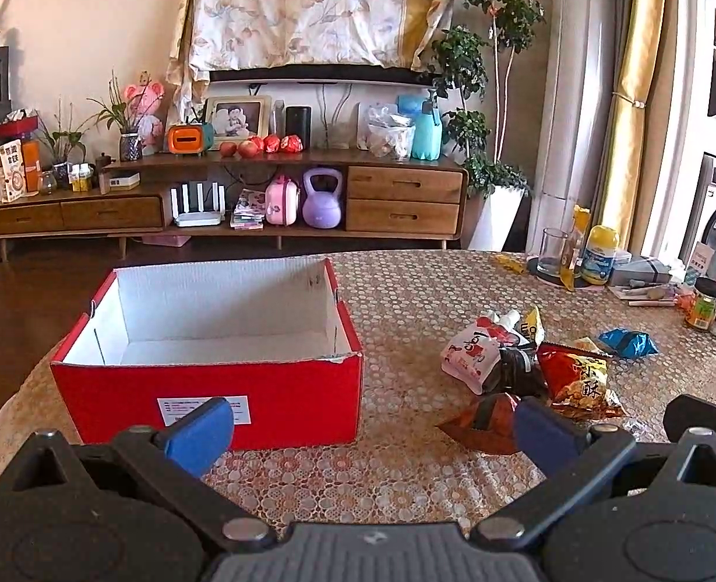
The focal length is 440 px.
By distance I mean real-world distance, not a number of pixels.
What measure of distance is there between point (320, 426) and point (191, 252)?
1846 millimetres

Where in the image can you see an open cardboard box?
[207, 357]

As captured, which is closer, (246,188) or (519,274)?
(519,274)

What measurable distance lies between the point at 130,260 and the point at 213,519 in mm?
2173

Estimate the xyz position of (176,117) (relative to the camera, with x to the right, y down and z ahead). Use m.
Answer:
(-0.857, -0.814, 1.817)

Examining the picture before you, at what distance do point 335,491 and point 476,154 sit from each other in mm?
1831

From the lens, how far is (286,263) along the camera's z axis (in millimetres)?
533

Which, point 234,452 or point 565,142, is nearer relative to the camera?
point 234,452

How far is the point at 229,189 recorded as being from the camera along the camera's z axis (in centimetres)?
197.0

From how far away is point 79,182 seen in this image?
1.801 metres

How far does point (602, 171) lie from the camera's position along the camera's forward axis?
1.679 meters

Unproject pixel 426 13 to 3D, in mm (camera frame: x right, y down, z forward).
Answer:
(305, -1281, 1707)

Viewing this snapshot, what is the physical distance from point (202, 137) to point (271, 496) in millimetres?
1810

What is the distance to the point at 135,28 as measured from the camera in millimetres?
1696

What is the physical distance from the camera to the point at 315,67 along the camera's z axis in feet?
5.954

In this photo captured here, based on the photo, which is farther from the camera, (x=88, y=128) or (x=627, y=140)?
(x=88, y=128)

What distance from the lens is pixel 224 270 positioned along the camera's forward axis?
0.521 metres

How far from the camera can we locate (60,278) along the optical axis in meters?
1.747

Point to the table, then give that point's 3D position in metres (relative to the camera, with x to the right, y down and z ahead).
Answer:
[408, 468], at (0.046, 0.164, 0.379)
